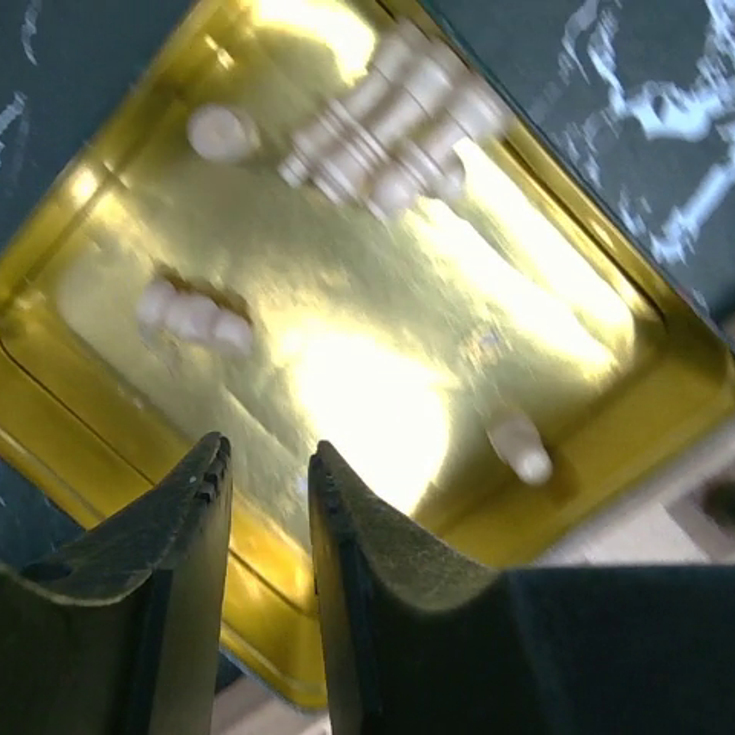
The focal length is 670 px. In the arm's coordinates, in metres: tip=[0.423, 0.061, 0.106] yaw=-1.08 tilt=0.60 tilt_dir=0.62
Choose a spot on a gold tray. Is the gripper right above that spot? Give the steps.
Gold tray: pixel (449, 314)
Spot straight below the gripper: (292, 357)
Offset right in the picture ~ 0.052 m
Offset up in the picture ~ 0.016 m
Picture right, in the arm's axes = (cos(yaw), sin(yaw)) = (cos(-1.08), sin(-1.08)) = (0.471, -0.882)
Picture up, in the arm's axes = (-sin(yaw), cos(yaw)) = (0.882, 0.471)
Move = offset right * picture right + offset up * picture up = 0.052 * (0.471, -0.882) + 0.016 * (0.882, 0.471) = (0.039, -0.038) m
New position = tip + move = (0.423, 0.061) + (0.039, -0.038) = (0.462, 0.023) m
Length of the move = sqrt(0.039**2 + (-0.038)**2) = 0.054 m
Lined up (within 0.02 m)? 0.054 >= 0.02, so no
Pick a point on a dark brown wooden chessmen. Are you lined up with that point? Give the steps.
Dark brown wooden chessmen: pixel (734, 504)
Spot straight below the gripper: (292, 357)
Offset right in the picture ~ 0.138 m
Offset up in the picture ~ -0.035 m
Picture right, in the arm's axes = (cos(yaw), sin(yaw)) = (cos(-1.08), sin(-1.08)) = (0.471, -0.882)
Picture up, in the arm's axes = (-sin(yaw), cos(yaw)) = (0.882, 0.471)
Move = offset right * picture right + offset up * picture up = 0.138 * (0.471, -0.882) + (-0.035) * (0.882, 0.471) = (0.034, -0.138) m
New position = tip + move = (0.423, 0.061) + (0.034, -0.138) = (0.457, -0.077) m
Length of the move = sqrt(0.034**2 + (-0.138)**2) = 0.142 m
Lined up (within 0.02 m)? 0.142 >= 0.02, so no
